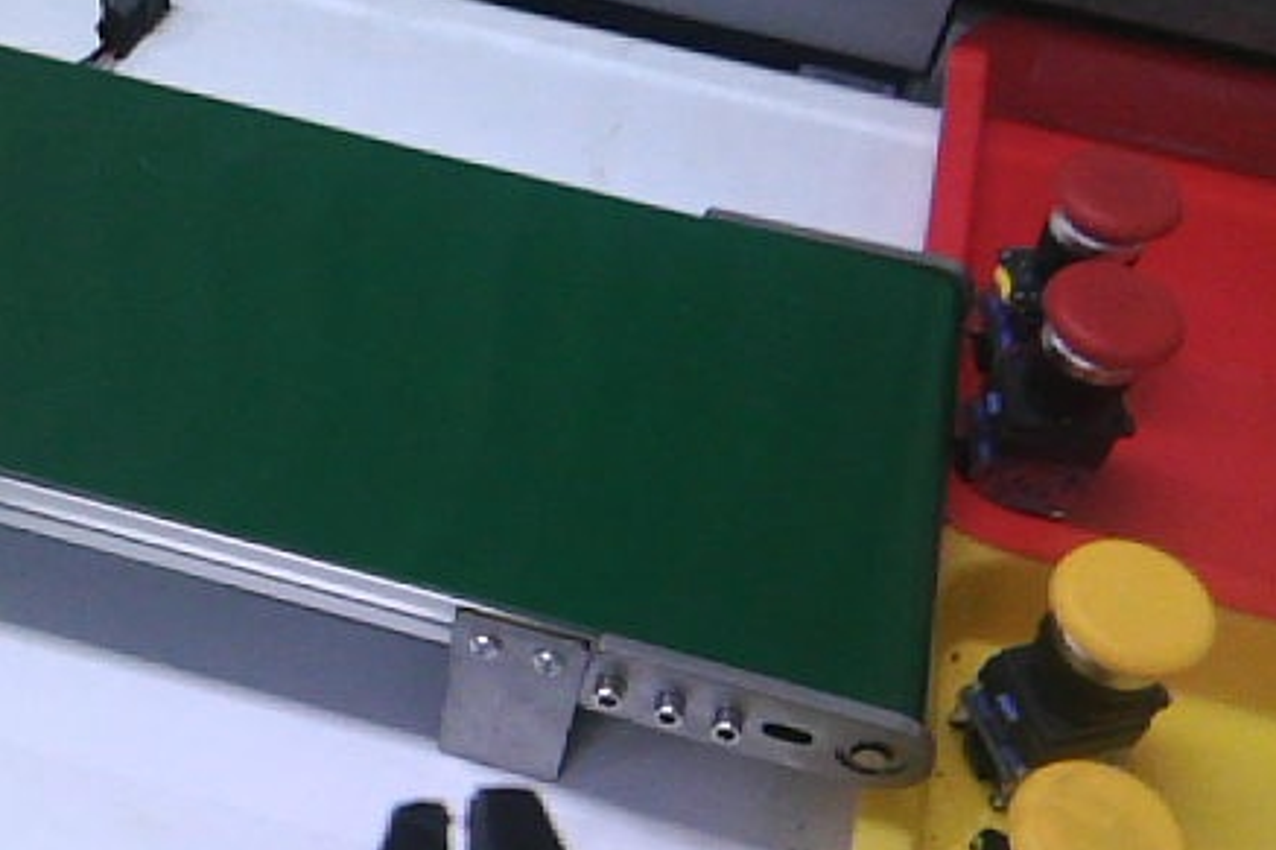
To push the red button at pixel x=1116, y=197 off the nearer of the photo's left and right edges, which side of it do I poke, left or right? Answer: Left.
Between the red button at pixel x=1116, y=197 and the image centre, which has the larger pixel x-coordinate, the object or the centre? Answer: The object.
Suppose a robot labels objects in order along a horizontal pass, and the metal bracket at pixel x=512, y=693 gets an earlier label than the yellow button at pixel x=1096, y=842. Did it start at the right or left? Answer: Left.
In image terms, which way, left or right, should the gripper shift to go from the metal bracket over to the yellow button at pixel x=1096, y=842? Answer: Right.
If a horizontal line sweeps down the photo from its top edge, which would it touch first, the metal bracket or the yellow button at pixel x=1096, y=842? Answer: The metal bracket.
